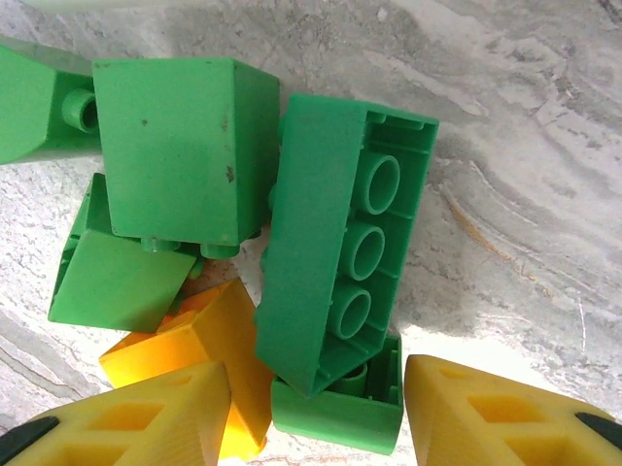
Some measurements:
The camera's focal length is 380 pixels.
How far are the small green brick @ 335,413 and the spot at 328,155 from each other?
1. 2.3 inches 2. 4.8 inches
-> 1
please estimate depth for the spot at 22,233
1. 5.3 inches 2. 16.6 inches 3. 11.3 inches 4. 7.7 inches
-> 1
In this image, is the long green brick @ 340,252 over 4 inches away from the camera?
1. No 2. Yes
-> 1
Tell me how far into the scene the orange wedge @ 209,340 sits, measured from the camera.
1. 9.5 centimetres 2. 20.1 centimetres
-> 1
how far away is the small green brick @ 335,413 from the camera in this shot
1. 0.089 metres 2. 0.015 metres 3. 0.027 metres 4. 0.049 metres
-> 1
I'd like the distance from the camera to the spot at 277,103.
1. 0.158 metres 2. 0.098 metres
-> 2
